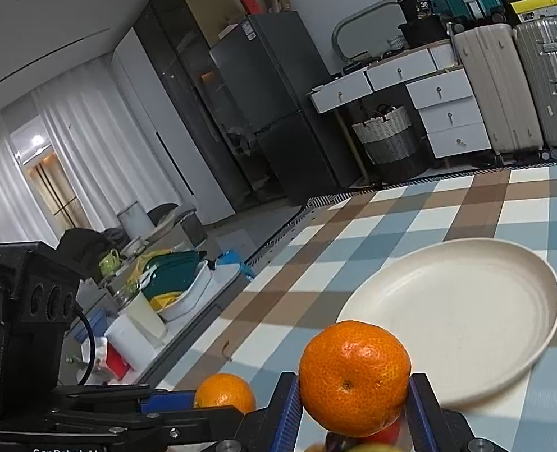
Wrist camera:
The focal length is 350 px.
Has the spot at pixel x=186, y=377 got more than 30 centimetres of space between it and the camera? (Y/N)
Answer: Y
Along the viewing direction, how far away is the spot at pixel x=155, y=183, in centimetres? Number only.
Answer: 397.3
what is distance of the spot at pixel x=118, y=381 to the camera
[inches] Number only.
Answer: 30.7
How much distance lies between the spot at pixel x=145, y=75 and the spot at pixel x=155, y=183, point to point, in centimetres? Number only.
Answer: 129.0
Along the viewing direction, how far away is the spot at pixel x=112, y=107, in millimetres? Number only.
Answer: 3688
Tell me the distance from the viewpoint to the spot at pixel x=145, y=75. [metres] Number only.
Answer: 3.486
